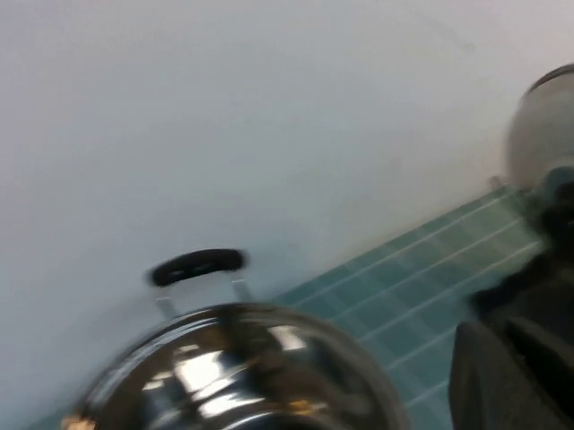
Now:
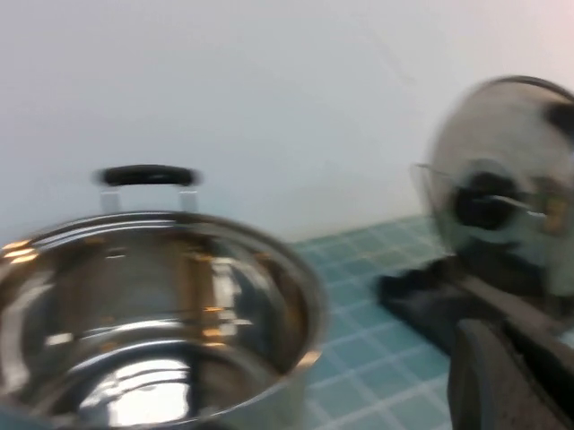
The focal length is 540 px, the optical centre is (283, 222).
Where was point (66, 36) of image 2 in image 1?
[75, 143]
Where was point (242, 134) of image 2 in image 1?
[287, 169]
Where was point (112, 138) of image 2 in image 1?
[154, 219]
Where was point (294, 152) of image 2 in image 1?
[350, 167]
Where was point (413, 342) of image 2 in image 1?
hidden
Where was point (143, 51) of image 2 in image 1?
[158, 129]
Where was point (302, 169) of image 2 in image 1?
[363, 181]
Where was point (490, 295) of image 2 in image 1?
out of view
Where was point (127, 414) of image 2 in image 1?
out of view
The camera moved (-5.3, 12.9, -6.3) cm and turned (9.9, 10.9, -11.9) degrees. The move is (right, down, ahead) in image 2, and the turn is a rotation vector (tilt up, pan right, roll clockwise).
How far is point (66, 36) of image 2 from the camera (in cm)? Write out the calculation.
Same point in image 1: (75, 143)
Lens distortion: small
With the camera's turn undone = (75, 143) rotated by (-9.9, -10.9, 11.9) degrees = (-35, 178)
Shift in y = 178 - 36 = 142 px
Pixels from centre = 178 - 222 = -44 px
Depth = (focal length × move down - pixels from centre × move ahead) / shift = (540 × 12.9 - (-44) × (-6.3)) / 142 = (6966 - 277.2) / 142 = 6688.8 / 142 = 47.1 cm
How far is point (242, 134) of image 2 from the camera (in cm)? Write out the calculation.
Same point in image 1: (287, 169)
Lens distortion: small
With the camera's turn undone = (287, 169) rotated by (-9.9, -10.9, 11.9) degrees = (185, 253)
Shift in y = 253 - 134 = 119 px
Pixels from centre = 253 - 222 = 31 px
Depth = (focal length × move down - pixels from centre × move ahead) / shift = (540 × 12.9 - 31 × (-6.3)) / 119 = (6966 - (-195.3)) / 119 = 7161.3 / 119 = 60.2 cm
